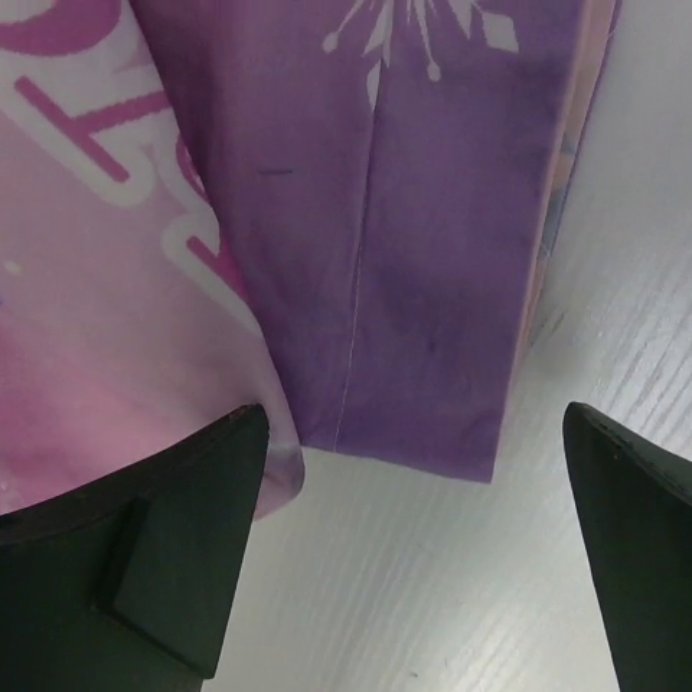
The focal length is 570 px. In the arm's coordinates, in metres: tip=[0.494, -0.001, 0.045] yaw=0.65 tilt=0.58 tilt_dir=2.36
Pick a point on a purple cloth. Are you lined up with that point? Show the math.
Purple cloth: pixel (371, 143)
Spot straight below the gripper: (419, 395)
Gap right in the picture: about -0.012 m
Gap up in the picture: about 0.069 m
Picture right, in the arm's axes = (cos(yaw), sin(yaw)) = (cos(0.65), sin(0.65)) = (0.796, 0.605)
Picture up, in the arm's axes = (-sin(yaw), cos(yaw)) = (-0.605, 0.796)
Move = gap right * picture right + gap up * picture up = -0.012 * (0.796, 0.605) + 0.069 * (-0.605, 0.796) = (-0.051, 0.048) m
Goal = tip + move = (0.494, -0.001) + (-0.051, 0.048) = (0.443, 0.047) m
Length of the move = sqrt((-0.051)^2 + 0.048^2) = 0.070 m
Lined up (within 0.02 m)? 0.070 >= 0.02, so no
